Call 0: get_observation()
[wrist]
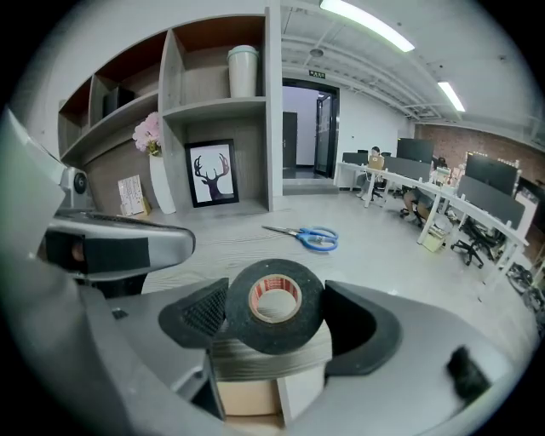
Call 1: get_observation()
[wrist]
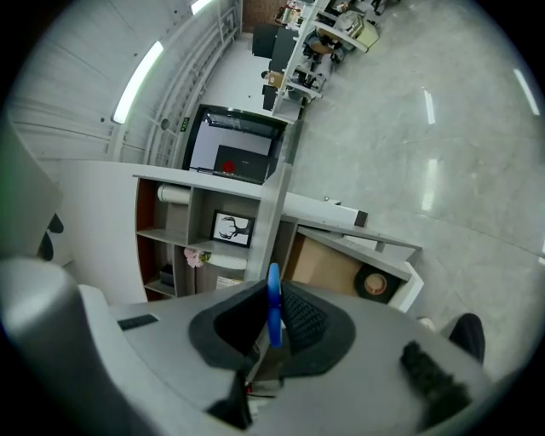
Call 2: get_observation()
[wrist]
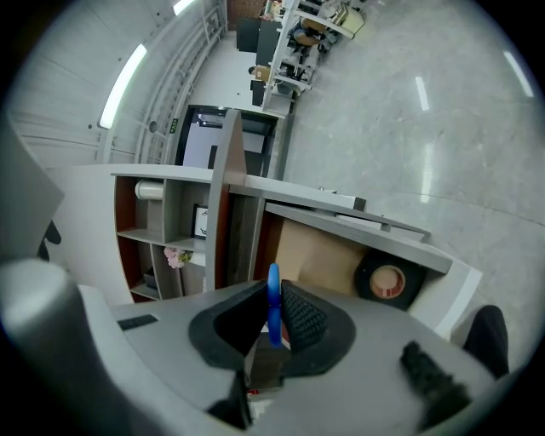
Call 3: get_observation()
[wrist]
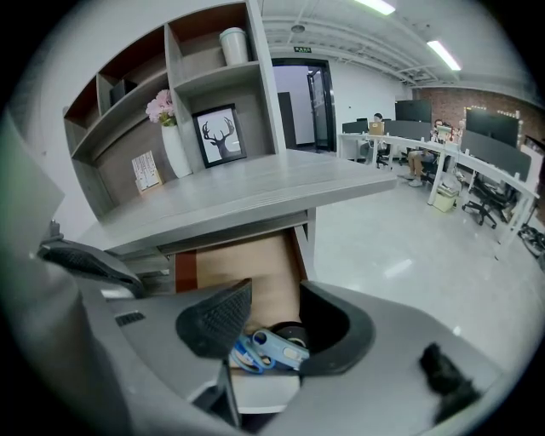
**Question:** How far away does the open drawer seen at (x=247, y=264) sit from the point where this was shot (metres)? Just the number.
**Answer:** 0.20

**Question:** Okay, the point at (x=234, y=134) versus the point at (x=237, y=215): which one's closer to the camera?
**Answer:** point at (x=237, y=215)

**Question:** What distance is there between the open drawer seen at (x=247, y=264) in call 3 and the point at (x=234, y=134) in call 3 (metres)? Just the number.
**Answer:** 0.43

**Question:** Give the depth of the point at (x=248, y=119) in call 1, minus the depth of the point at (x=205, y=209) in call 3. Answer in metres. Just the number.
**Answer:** 2.75

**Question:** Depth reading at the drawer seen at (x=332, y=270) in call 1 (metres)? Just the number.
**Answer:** 0.24

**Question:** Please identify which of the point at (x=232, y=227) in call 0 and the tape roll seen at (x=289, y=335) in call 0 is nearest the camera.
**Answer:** tape roll seen at (x=289, y=335) in call 0

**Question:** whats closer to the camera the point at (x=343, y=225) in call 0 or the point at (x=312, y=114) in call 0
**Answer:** point at (x=343, y=225) in call 0

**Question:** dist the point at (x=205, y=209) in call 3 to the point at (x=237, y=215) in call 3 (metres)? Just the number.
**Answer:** 0.04

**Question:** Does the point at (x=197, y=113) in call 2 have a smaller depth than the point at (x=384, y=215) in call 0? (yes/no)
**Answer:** no

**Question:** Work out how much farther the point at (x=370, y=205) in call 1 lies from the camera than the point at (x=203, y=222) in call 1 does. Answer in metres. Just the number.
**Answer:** 0.15

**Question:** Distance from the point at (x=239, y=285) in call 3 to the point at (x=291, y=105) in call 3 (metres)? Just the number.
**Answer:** 4.16

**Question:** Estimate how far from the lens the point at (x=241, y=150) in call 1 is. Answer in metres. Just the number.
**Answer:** 3.49

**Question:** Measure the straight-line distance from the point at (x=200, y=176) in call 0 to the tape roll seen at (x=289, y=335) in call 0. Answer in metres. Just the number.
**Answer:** 0.43

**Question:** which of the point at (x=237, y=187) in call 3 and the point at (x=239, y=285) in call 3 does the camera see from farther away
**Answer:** point at (x=237, y=187) in call 3

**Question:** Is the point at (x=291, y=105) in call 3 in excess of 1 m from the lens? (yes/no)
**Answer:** yes

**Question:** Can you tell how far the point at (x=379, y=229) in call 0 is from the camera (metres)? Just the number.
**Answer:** 1.55

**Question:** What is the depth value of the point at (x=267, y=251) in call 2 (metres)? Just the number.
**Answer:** 0.25

